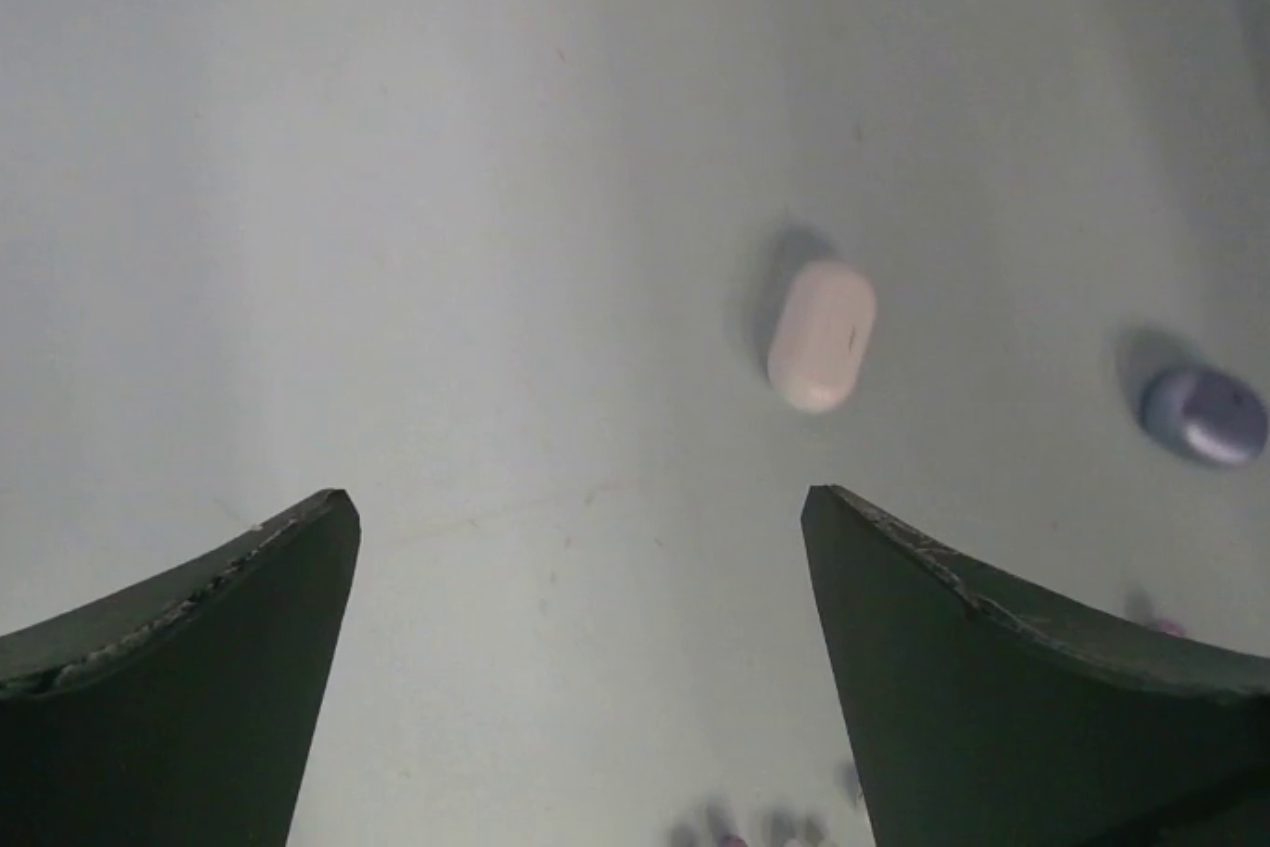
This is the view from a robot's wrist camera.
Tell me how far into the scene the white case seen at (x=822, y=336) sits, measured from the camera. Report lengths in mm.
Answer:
Approximately 338 mm.
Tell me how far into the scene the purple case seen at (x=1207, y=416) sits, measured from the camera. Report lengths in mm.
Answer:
Approximately 387 mm.
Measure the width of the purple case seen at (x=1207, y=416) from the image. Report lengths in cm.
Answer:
6.5 cm
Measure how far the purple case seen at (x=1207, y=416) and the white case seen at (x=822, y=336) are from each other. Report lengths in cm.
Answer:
My estimate is 21.3 cm.
